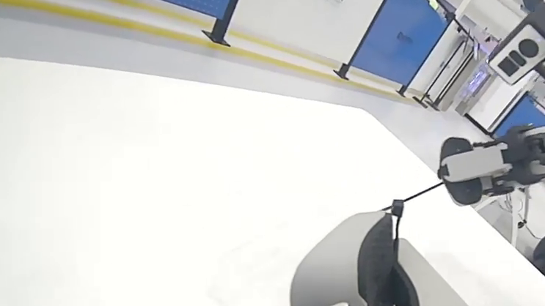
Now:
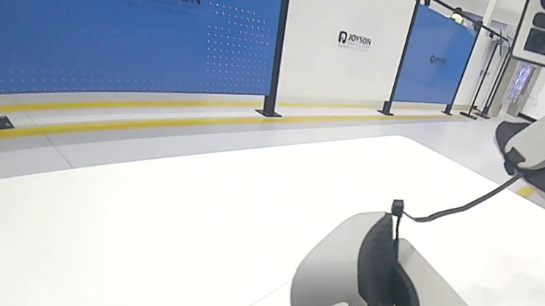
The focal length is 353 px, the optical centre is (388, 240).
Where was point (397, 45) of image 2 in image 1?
[368, 10]
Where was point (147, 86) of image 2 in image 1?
out of view
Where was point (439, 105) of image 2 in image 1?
[394, 84]
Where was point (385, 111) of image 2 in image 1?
[341, 74]
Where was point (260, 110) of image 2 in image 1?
[208, 32]
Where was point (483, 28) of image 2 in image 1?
[454, 21]
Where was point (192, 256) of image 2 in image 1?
[169, 192]
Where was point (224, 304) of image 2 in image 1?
[201, 246]
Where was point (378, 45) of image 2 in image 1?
[350, 4]
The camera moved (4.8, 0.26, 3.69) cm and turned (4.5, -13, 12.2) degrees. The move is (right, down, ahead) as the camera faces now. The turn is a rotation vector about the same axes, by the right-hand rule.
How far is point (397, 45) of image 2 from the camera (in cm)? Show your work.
In image 1: (368, 10)
Lens distortion: too large to triangulate
Depth by eye ≈ 327.3 cm
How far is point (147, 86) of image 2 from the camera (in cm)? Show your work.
In image 1: out of view, so can't triangulate
Depth by eye ≈ 180.0 cm
